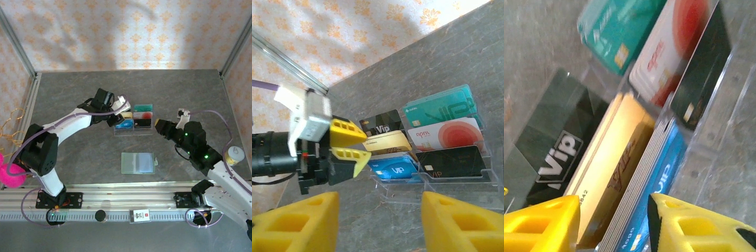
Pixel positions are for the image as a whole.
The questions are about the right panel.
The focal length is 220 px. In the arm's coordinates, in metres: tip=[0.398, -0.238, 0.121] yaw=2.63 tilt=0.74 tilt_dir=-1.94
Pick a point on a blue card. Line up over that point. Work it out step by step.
Blue card: pixel (660, 185)
Spot straight below the gripper: (617, 201)
Gap right in the picture ≈ 0.026 m
Gap up in the picture ≈ 0.009 m
Picture right, in the arm's axes = (cos(yaw), sin(yaw)) = (cos(2.63), sin(2.63)) = (-0.872, 0.490)
Picture up, in the arm's axes = (-sin(yaw), cos(yaw)) = (-0.490, -0.872)
Move = gap right × picture right + gap up × picture up = 0.026 × (-0.872, 0.490) + 0.009 × (-0.490, -0.872) = (-0.027, 0.005) m
Goal = tip + move = (0.398, -0.238) + (-0.027, 0.005) = (0.371, -0.233) m
Length of the move = √((-0.027)² + 0.005²) = 0.027 m
Lined up before the move (within 0.02 m)? 0.027 ≥ 0.02, so no
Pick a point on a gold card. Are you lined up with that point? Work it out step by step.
Gold card: pixel (615, 147)
Spot straight below the gripper: (617, 201)
Gap right in the picture ≈ 0.001 m
Gap up in the picture ≈ 0.029 m
Picture right, in the arm's axes = (cos(yaw), sin(yaw)) = (cos(2.63), sin(2.63)) = (-0.872, 0.490)
Picture up, in the arm's axes = (-sin(yaw), cos(yaw)) = (-0.490, -0.872)
Move = gap right × picture right + gap up × picture up = 0.001 × (-0.872, 0.490) + 0.029 × (-0.490, -0.872) = (-0.015, -0.025) m
Goal = tip + move = (0.398, -0.238) + (-0.015, -0.025) = (0.383, -0.263) m
Length of the move = √((-0.015)² + (-0.025)²) = 0.029 m
Lined up (within 0.02 m)? 0.029 ≥ 0.02, so no
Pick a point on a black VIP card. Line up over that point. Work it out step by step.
Black VIP card: pixel (543, 158)
Spot straight below the gripper: (617, 201)
Gap right in the picture ≈ -0.034 m
Gap up in the picture ≈ 0.022 m
Picture right, in the arm's axes = (cos(yaw), sin(yaw)) = (cos(2.63), sin(2.63)) = (-0.872, 0.490)
Picture up, in the arm's axes = (-sin(yaw), cos(yaw)) = (-0.490, -0.872)
Move = gap right × picture right + gap up × picture up = -0.034 × (-0.872, 0.490) + 0.022 × (-0.490, -0.872) = (0.019, -0.036) m
Goal = tip + move = (0.398, -0.238) + (0.019, -0.036) = (0.417, -0.274) m
Length of the move = √(0.019² + (-0.036)²) = 0.041 m
Lined up before the move (within 0.02 m)? 0.041 ≥ 0.02, so no
